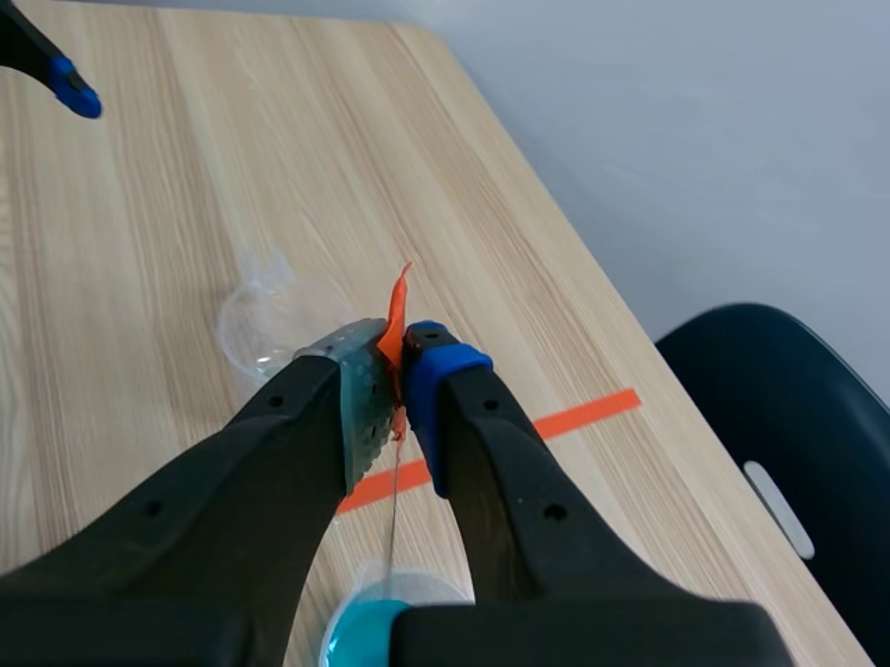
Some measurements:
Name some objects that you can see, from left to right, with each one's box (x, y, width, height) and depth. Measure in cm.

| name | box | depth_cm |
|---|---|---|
| clear plastic cup | [217, 253, 139, 151] | 48.1 |
| clear plastic cup | [318, 563, 152, 104] | 34.8 |
| orange tape strip | [337, 389, 304, 125] | 42.2 |
| black chair | [656, 304, 234, 362] | 58.5 |

